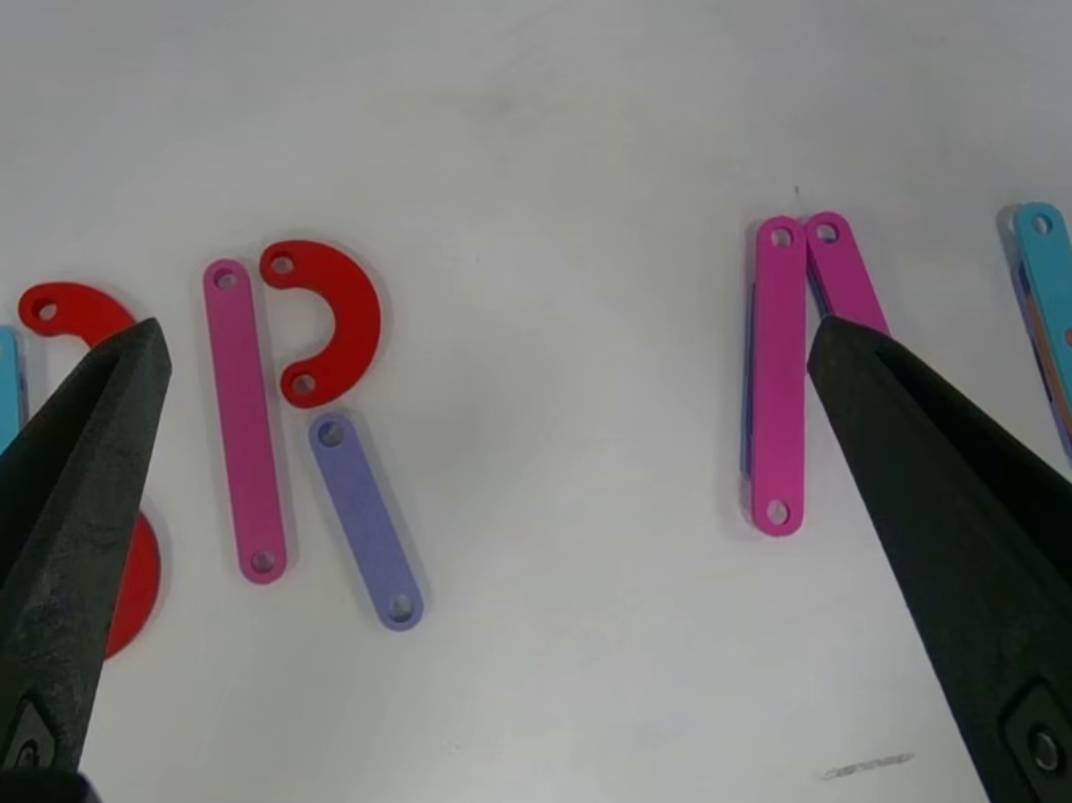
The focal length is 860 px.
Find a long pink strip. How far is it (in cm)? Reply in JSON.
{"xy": [778, 282], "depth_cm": 34.8}
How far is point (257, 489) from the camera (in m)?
0.329
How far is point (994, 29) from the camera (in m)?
0.388
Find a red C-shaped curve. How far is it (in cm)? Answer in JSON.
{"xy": [308, 265], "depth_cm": 35.0}
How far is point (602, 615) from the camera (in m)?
0.327
